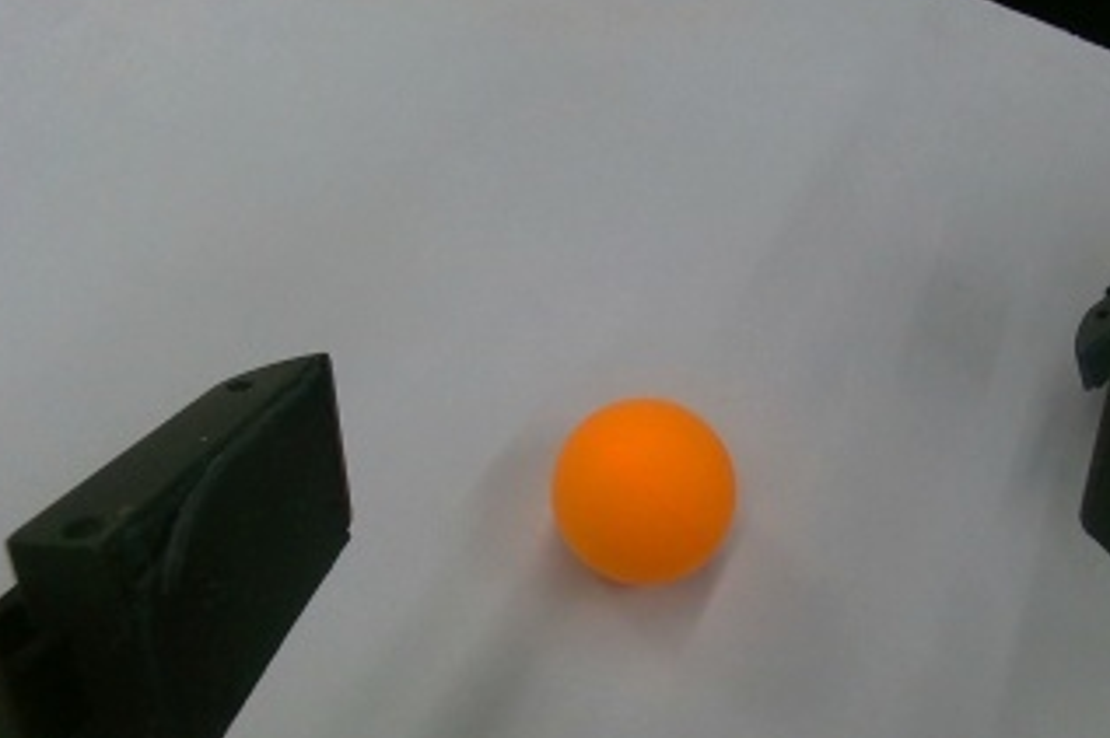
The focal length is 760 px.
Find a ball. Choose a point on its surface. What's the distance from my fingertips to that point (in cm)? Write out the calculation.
Where the fingertips would meet: pixel (702, 414), depth ≈ 11.2 cm
Ball: pixel (646, 491), depth ≈ 15.0 cm
Forward = object depth − fingertip depth = 15.0 − 11.2 = 3.8 cm
Right of the fingertips ≈ -0.8 cm
Down from the fingertips ≈ 1.7 cm
Total distance = √(forward² + right² + down²) = √(3.8² + (-0.8)² + 1.7²) = 4.2 cm
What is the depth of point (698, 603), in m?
0.17
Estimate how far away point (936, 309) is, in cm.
23.4
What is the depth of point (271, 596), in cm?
7.6
